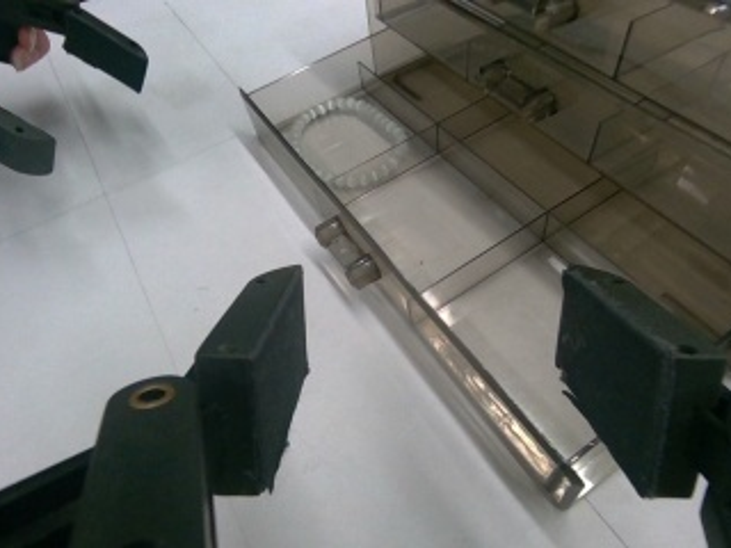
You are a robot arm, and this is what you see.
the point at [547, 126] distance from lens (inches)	7.3
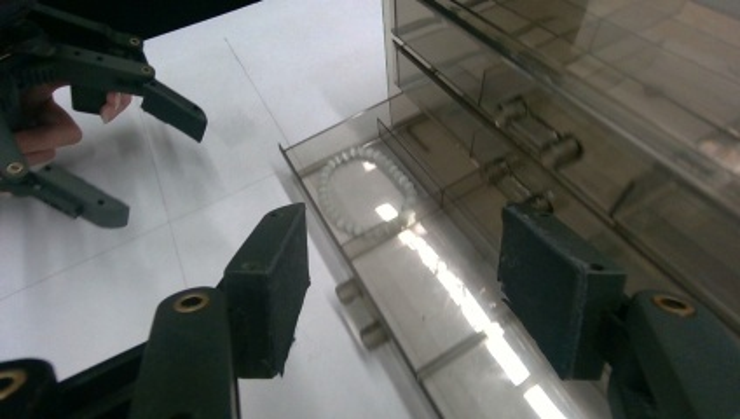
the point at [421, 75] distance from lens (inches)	8.1
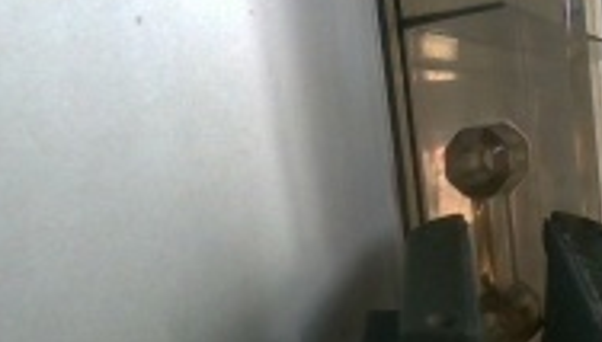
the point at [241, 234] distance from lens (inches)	3.4
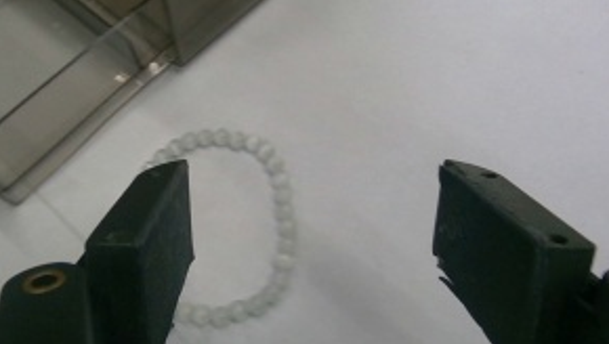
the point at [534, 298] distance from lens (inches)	2.8
